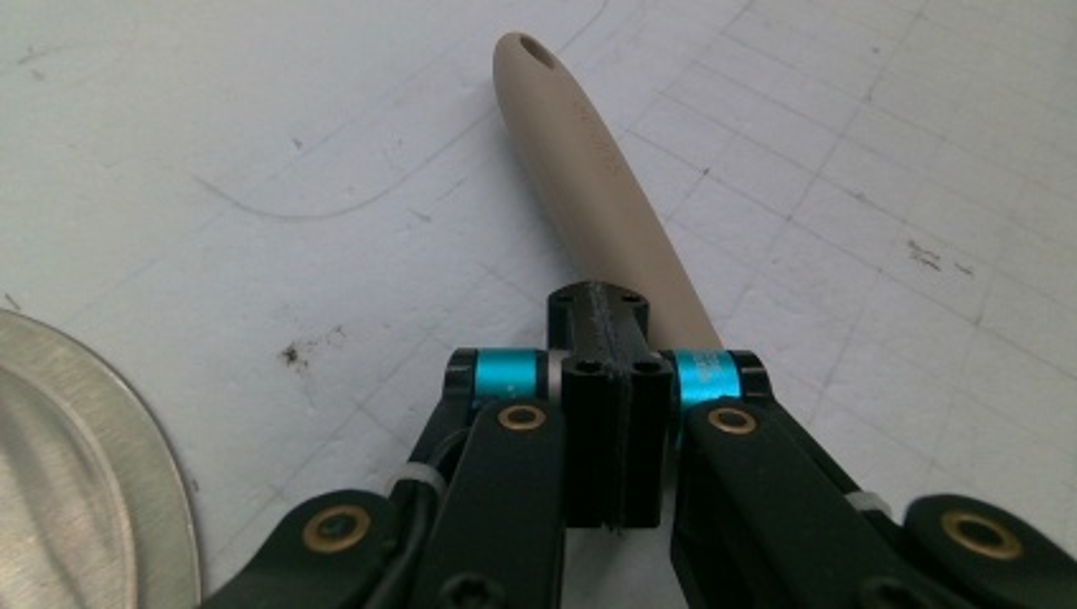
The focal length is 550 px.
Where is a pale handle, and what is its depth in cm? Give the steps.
Pixel: (615, 237)
Opposite edges: (557, 223), (635, 180)
Size in pixels = sqrt((635 - 557)^2 + (223 - 180)^2) = 89 px
Physical size: about 1.7 cm
Depth = focal length * physical size / size in pixels = 550 * 1.7 / 89 = 10.5 cm
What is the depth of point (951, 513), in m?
0.053
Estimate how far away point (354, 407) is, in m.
0.104
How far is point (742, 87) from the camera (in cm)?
16.1
